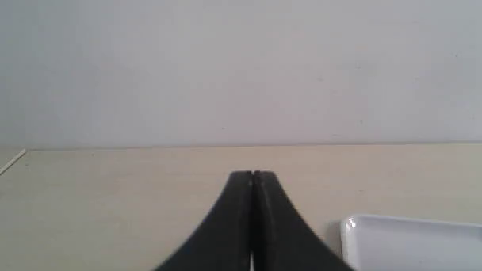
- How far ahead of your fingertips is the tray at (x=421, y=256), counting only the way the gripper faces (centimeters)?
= 24.8
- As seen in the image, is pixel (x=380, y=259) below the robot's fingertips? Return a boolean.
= True
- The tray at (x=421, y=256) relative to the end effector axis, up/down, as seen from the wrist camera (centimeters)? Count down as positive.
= +24.9
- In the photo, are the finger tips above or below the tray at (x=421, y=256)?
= Above
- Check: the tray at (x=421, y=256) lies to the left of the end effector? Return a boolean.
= False
